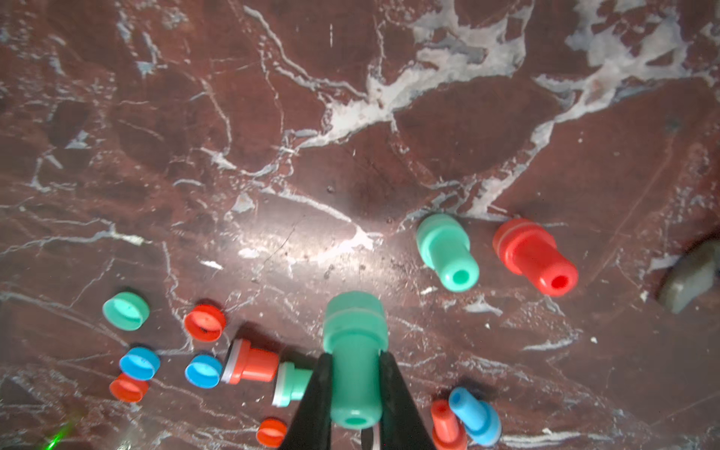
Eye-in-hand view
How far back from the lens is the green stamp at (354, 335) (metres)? 0.092 metres
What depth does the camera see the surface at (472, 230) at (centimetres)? 14.9 centimetres
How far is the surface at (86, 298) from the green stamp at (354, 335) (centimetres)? 21.8 centimetres
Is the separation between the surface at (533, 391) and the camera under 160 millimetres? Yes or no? no
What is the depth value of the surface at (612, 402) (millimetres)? 200 millimetres
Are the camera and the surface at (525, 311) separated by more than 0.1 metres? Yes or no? yes
